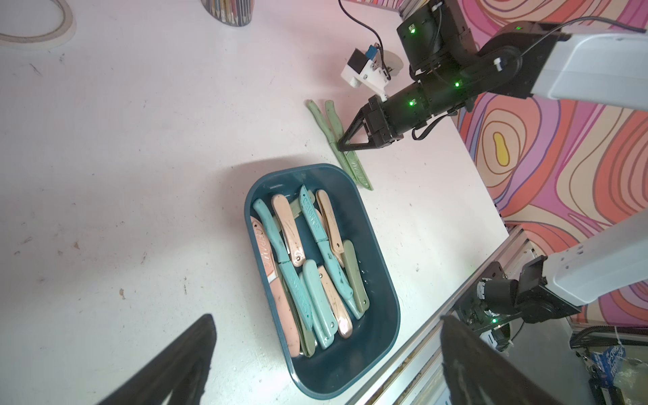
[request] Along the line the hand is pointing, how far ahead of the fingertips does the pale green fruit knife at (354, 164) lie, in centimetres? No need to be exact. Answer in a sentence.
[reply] Only counting the approach direction, the pale green fruit knife at (354, 164) is forward of the fingertip plane by 34 cm.
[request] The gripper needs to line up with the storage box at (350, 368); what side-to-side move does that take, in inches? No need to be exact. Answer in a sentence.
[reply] The side offset from the fingertips to the storage box at (350, 368) works out to 1 in right.
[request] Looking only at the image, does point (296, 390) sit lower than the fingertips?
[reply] Yes.
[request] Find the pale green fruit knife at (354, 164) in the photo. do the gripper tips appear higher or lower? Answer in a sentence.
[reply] In the photo, the gripper tips appear lower than the pale green fruit knife at (354, 164).
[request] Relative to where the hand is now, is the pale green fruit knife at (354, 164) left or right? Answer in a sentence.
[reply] With the gripper as reference, the pale green fruit knife at (354, 164) sits to the right.
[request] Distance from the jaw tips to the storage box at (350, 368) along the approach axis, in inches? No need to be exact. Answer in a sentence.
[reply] Counting only the direction the gripper points, the storage box at (350, 368) is ahead of the jaw tips by 4 in.
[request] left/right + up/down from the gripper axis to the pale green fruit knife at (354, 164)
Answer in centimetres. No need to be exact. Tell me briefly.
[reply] You'd move 6 cm right and 5 cm down.
